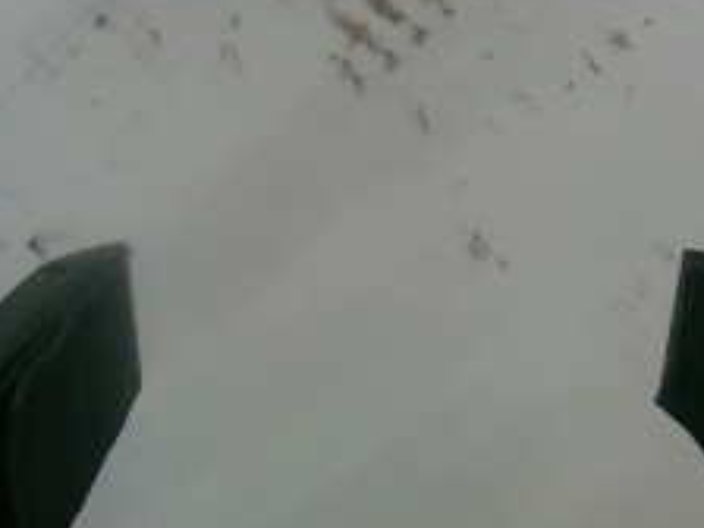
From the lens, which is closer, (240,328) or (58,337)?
(58,337)

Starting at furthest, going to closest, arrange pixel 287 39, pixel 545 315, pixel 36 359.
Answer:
pixel 545 315 → pixel 287 39 → pixel 36 359

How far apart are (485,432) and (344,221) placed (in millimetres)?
87

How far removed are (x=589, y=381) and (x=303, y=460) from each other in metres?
0.10

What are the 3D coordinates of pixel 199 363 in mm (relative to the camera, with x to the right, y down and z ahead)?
(-52, 33, 231)

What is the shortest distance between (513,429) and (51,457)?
187 mm

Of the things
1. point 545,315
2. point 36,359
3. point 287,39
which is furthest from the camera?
point 545,315

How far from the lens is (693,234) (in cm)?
21.9

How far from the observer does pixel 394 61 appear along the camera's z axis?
8.14 inches

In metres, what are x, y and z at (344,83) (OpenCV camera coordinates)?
(-0.003, -0.056, 0.209)

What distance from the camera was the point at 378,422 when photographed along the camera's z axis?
0.24 metres

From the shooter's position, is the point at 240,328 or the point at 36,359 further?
the point at 240,328

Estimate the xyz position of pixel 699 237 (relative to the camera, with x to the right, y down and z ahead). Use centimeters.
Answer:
(11.0, -0.9, 21.9)

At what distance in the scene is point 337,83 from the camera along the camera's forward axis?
209 millimetres

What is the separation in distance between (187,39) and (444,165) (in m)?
0.09

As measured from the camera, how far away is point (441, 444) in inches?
9.35

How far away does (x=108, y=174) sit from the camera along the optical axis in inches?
8.51

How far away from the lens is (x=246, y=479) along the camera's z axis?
0.792ft

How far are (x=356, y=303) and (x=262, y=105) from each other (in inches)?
2.78

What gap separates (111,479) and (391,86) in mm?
167

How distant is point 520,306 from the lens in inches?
8.86

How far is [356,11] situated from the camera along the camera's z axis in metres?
0.20

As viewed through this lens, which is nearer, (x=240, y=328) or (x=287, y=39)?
(x=287, y=39)
